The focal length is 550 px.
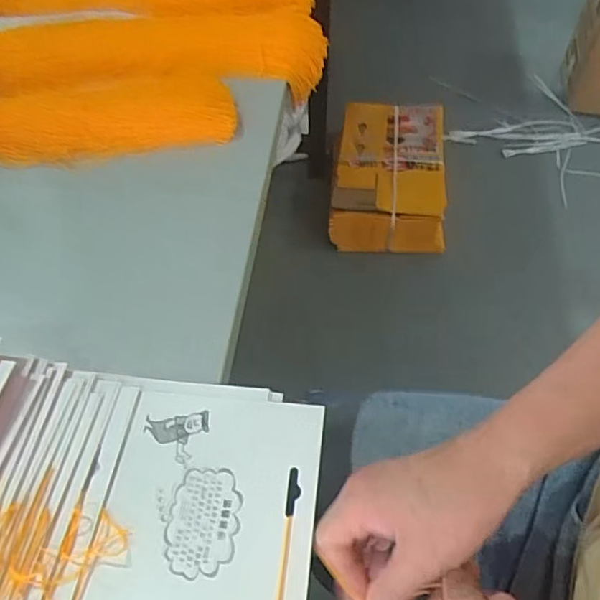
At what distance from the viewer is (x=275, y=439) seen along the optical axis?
1.199 ft

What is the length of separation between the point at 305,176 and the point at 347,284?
352 millimetres

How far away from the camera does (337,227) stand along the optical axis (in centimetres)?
130.7

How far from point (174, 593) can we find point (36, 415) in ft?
0.483

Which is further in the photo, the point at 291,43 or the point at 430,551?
the point at 291,43

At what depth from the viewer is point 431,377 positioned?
139.5cm

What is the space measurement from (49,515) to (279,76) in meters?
0.474

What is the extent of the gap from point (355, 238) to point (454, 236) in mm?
258

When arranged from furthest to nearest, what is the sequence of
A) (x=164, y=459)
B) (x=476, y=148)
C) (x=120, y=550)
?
(x=476, y=148) > (x=164, y=459) > (x=120, y=550)

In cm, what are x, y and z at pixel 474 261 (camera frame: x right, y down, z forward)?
(43.2, -9.5, 137.6)

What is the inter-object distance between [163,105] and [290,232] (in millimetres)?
973

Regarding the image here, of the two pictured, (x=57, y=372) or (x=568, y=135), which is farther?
(x=568, y=135)

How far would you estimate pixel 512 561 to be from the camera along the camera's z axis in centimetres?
38.5

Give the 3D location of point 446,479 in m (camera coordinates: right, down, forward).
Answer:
(0.079, 0.096, 0.298)

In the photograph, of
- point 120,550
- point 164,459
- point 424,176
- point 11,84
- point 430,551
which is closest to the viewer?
point 430,551

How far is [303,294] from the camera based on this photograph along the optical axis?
1364 millimetres

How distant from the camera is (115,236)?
552 mm

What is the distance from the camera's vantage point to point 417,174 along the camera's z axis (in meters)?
1.361

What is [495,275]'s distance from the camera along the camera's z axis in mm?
1370

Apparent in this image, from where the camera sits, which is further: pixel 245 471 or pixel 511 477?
pixel 245 471

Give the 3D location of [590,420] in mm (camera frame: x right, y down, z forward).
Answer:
(162, 67, 310)

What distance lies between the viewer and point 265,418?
37.4 cm

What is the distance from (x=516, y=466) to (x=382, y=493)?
0.073m
